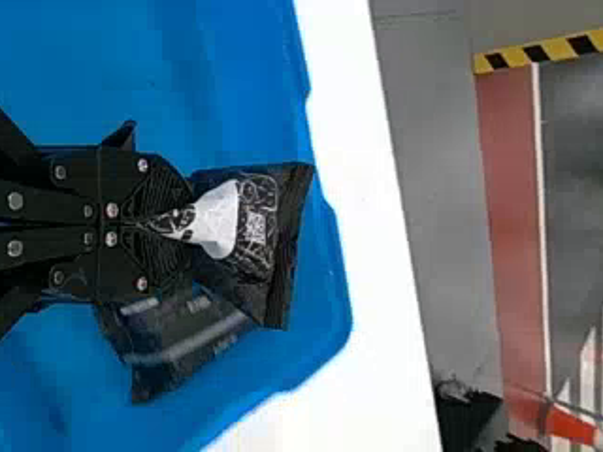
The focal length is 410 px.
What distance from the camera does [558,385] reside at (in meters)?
3.63

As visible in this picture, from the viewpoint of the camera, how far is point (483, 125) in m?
2.25

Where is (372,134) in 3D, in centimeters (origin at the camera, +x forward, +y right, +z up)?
(45.1, 7.9, 10.2)

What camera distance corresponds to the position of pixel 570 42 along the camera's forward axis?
1.74 m

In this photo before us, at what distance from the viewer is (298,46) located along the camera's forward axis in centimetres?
27.9

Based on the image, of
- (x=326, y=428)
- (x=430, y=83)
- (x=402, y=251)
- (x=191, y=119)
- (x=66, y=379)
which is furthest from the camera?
(x=430, y=83)

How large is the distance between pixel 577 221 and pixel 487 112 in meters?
2.09

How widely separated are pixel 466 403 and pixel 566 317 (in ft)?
7.81

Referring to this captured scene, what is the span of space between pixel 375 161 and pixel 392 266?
0.13 metres

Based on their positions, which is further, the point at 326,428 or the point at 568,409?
the point at 568,409

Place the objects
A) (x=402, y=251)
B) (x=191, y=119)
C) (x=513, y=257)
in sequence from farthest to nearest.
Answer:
(x=513, y=257), (x=402, y=251), (x=191, y=119)

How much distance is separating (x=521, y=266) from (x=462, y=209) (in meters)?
1.00

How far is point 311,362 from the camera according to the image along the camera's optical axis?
0.32 metres

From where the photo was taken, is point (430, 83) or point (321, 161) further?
point (430, 83)

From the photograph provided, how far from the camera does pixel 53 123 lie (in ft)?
0.87

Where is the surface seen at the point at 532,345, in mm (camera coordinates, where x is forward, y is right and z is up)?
(3074, 1797, -933)

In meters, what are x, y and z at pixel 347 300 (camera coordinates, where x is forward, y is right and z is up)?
(0.334, 0.038, -0.061)

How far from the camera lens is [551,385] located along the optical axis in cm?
346.2

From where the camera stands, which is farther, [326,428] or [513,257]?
[513,257]

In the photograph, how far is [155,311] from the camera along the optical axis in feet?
0.87

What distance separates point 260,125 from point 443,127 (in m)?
1.85

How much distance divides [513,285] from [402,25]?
1.92 m

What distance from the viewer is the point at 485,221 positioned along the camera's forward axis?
233.7 cm
